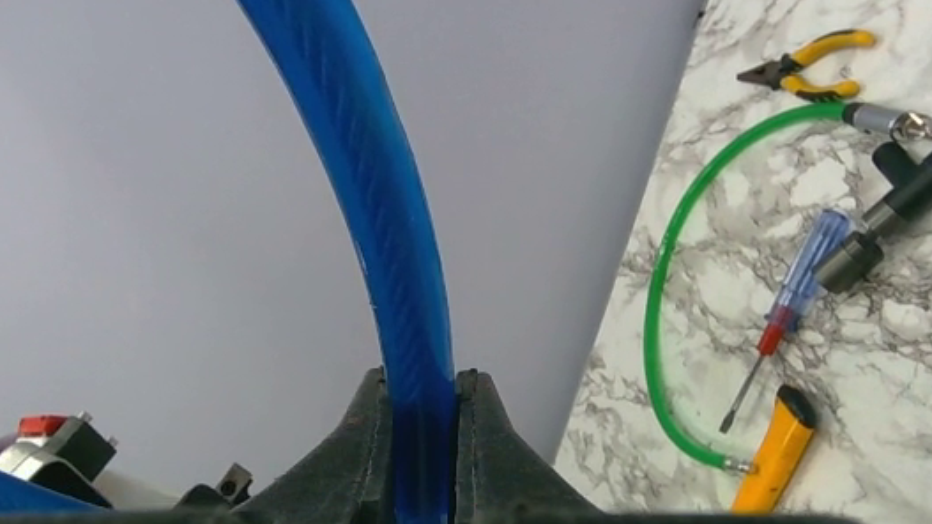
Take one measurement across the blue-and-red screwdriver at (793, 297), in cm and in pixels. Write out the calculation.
Real size ≈ 19.8 cm
Opposite edges: (724, 433), (838, 211)
Size in pixels = √((838 − 724)² + (433 − 211)²) = 250 px
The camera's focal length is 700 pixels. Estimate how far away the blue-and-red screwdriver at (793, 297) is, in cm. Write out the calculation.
Depth = focal length × real size ÷ size in pixels = 700 × 19.8 ÷ 250 = 55.4 cm
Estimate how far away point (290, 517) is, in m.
0.07
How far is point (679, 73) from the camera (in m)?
0.86
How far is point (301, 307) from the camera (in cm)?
78.4
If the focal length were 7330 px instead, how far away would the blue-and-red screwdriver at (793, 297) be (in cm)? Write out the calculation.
Depth = focal length × real size ÷ size in pixels = 7330 × 19.8 ÷ 250 = 580.5 cm
